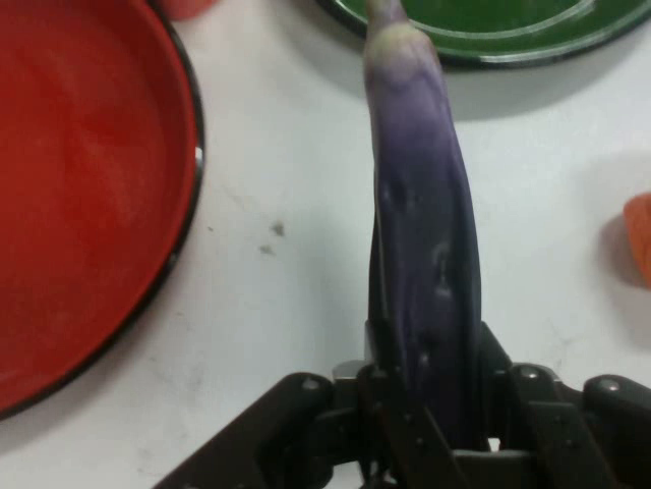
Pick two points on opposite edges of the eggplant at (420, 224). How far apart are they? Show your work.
Actual size ≈ 2.5 cm
Edge pixels: (376, 226), (473, 223)
Size in pixels = sqrt((473 - 376)^2 + (226 - 223)^2) = 97 px
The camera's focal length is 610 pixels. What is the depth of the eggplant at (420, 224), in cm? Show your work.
Depth = focal length * actual size / size in pixels = 610 * 2.5 / 97 = 15.7 cm
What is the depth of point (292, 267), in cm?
27.7
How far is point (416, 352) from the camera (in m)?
0.156
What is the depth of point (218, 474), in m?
0.100
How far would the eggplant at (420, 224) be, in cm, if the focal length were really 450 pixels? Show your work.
Depth = focal length * actual size / size in pixels = 450 * 2.5 / 97 = 11.6 cm
